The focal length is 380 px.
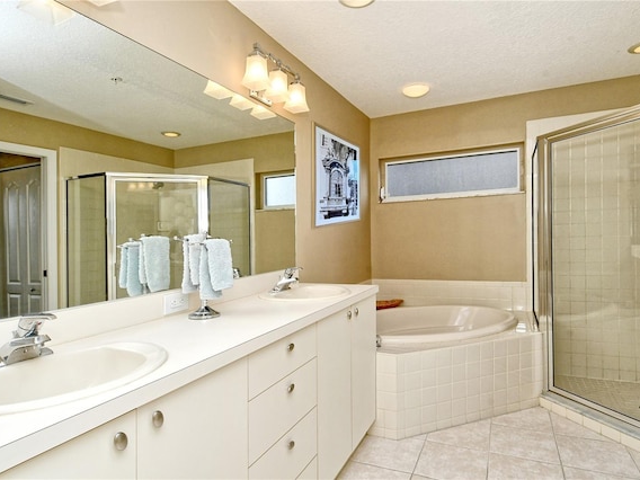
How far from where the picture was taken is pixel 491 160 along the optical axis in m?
3.36

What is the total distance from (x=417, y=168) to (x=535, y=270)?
138cm

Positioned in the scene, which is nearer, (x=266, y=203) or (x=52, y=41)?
(x=52, y=41)

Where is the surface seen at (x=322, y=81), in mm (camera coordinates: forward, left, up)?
(2835, -23, 1171)

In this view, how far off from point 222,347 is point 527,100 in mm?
3219

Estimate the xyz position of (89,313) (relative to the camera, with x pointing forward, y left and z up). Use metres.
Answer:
(1.26, 0.74, -0.24)

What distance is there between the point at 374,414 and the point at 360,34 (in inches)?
87.3

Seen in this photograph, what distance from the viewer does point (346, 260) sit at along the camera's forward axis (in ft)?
10.6

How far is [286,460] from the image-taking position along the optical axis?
1336mm

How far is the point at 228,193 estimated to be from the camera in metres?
1.93

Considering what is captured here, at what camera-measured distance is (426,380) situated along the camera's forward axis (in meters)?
2.27

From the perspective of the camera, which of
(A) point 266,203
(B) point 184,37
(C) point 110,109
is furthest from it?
(A) point 266,203

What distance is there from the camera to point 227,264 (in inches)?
60.5

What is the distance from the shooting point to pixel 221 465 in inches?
40.5

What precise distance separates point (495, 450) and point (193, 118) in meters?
2.31

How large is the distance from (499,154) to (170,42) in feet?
9.20

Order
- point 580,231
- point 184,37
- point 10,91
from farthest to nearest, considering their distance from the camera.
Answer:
1. point 580,231
2. point 184,37
3. point 10,91

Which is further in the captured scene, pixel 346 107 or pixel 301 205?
pixel 346 107

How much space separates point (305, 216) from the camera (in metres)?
2.60

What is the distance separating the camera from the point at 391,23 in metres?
2.11

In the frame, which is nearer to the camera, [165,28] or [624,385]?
[165,28]

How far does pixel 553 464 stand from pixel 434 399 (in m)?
0.65

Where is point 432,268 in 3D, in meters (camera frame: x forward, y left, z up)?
(3.54, -1.05, -0.27)
